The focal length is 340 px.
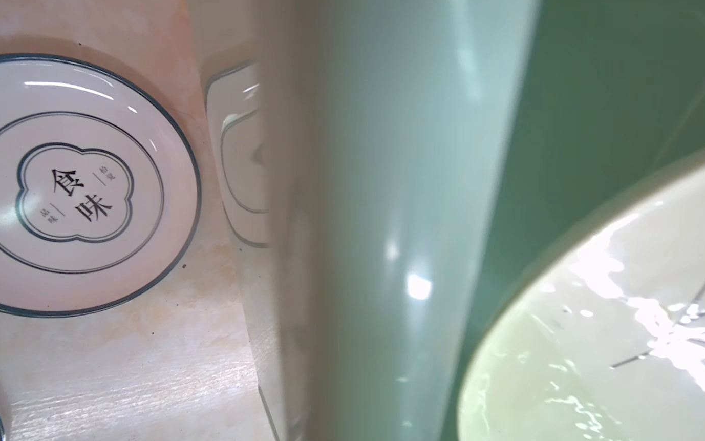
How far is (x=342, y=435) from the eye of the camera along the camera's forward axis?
0.277ft

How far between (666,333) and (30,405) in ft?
1.294

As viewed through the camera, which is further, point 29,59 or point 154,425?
point 154,425

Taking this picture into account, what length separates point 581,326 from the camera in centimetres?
9.5

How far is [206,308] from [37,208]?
0.151 m

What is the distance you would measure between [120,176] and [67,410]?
7.28 inches

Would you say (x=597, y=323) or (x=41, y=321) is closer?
(x=597, y=323)

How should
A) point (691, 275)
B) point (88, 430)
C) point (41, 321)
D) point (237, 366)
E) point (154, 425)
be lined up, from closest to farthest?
1. point (691, 275)
2. point (41, 321)
3. point (88, 430)
4. point (154, 425)
5. point (237, 366)

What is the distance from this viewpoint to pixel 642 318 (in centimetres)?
9.0

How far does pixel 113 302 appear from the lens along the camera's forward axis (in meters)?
0.292

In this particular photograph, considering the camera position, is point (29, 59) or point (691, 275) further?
point (29, 59)

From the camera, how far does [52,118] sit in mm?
263

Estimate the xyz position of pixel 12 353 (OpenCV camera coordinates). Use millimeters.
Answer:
(-254, 94, 261)

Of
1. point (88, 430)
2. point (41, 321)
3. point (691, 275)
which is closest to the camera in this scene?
point (691, 275)

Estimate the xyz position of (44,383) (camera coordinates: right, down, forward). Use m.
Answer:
(-0.242, 0.121, 0.274)

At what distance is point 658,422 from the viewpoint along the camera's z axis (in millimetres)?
101

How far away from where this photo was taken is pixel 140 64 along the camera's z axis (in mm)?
301

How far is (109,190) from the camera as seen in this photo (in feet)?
0.945

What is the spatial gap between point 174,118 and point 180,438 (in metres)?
0.291

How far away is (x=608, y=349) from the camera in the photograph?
0.095 meters

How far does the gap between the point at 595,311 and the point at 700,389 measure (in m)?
0.039

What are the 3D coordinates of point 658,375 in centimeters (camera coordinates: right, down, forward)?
(8.8, 4.2, 9.5)

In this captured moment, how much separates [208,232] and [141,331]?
0.100 m
